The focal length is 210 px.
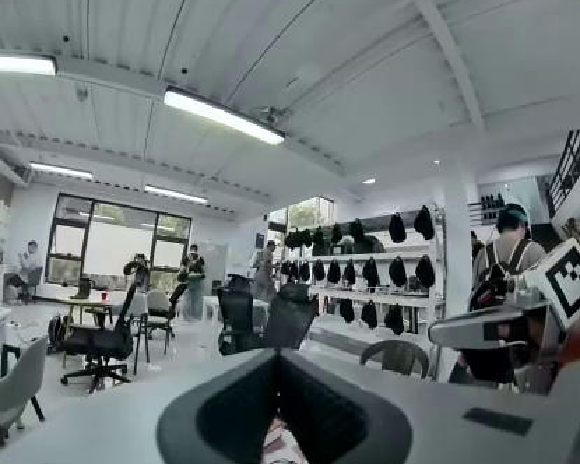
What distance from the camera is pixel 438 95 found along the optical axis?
1.655m

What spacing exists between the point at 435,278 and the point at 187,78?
2.820 m

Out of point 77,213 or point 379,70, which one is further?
point 77,213

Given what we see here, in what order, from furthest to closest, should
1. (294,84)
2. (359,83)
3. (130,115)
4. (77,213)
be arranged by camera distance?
(77,213) > (130,115) > (359,83) > (294,84)

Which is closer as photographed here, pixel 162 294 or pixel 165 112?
pixel 165 112

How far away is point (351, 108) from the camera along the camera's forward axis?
2.037 metres

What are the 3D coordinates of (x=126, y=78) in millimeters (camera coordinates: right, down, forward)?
(-1443, -1435, 1373)

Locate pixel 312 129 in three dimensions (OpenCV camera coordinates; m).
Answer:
(0.278, -1.236, 2.420)

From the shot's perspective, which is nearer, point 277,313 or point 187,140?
point 277,313

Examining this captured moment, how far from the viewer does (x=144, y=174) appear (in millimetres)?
3119

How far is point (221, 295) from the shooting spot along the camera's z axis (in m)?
1.934

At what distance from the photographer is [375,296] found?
1.924 m

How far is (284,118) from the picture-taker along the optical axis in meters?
2.244

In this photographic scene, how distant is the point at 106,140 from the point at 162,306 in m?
2.652

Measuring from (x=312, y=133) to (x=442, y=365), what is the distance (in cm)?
290.7

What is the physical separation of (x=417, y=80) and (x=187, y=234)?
4.701m

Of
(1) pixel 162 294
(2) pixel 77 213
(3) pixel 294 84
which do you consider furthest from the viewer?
(2) pixel 77 213

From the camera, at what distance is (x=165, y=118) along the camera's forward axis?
2154 millimetres

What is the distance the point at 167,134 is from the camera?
2.480m

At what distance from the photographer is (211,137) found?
2608 millimetres

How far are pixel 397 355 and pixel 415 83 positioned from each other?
7.835 feet

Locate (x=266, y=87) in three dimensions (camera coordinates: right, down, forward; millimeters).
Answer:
(-207, -1398, 1821)

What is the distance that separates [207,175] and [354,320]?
3.385 metres
